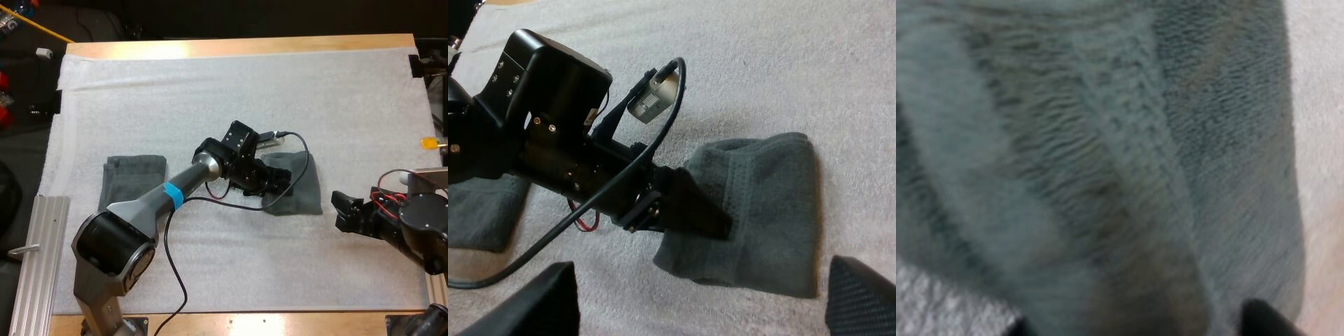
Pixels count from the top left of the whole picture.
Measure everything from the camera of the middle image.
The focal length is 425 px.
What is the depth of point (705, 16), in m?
0.52
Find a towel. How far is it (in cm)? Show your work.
Position in the image: (762, 217)
Endpoints: (734, 286), (753, 139)
Apparent size = sqrt((753 - 734)^2 + (286 - 139)^2) = 148 px
True size ≈ 14.5 cm
Depth = focal length * true size / apparent size = 425 * 14.5 / 148 = 41.6 cm
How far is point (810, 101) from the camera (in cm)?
42.0
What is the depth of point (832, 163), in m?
0.39
